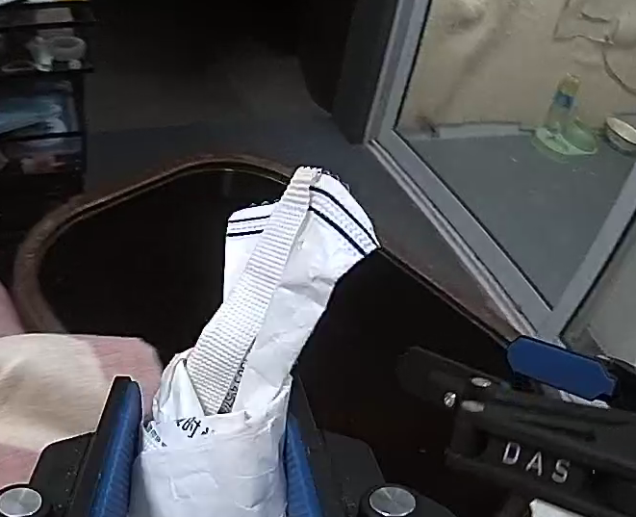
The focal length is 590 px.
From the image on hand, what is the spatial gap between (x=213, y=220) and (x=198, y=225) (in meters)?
0.011

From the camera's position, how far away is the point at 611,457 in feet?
0.446

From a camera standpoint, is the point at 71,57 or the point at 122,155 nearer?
the point at 71,57

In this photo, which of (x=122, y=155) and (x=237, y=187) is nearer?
(x=237, y=187)

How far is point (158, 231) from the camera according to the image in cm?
39.8

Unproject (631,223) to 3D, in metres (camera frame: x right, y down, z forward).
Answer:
(0.596, -0.059, 1.001)

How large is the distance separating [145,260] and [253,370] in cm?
31.4

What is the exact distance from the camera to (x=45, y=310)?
27.1cm

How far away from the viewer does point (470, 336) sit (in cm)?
35.0

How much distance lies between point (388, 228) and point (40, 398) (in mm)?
1337

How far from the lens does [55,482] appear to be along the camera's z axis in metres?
0.082

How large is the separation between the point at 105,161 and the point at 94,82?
19.27 inches

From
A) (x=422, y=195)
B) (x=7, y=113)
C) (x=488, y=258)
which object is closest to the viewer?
(x=7, y=113)

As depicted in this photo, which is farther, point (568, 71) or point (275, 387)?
point (568, 71)

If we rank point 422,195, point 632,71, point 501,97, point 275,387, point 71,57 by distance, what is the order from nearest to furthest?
point 275,387, point 71,57, point 422,195, point 501,97, point 632,71

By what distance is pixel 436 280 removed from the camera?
360mm

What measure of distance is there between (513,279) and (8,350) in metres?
1.302

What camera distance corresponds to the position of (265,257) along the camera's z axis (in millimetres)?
118

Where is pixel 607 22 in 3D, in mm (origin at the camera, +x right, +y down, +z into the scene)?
(1092, -826, 1853)

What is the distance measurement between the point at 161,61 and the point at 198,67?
0.146 metres

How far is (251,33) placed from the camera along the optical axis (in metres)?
2.372

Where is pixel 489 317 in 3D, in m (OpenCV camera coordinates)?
(0.104, 0.035, 0.347)

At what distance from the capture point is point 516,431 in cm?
15.7
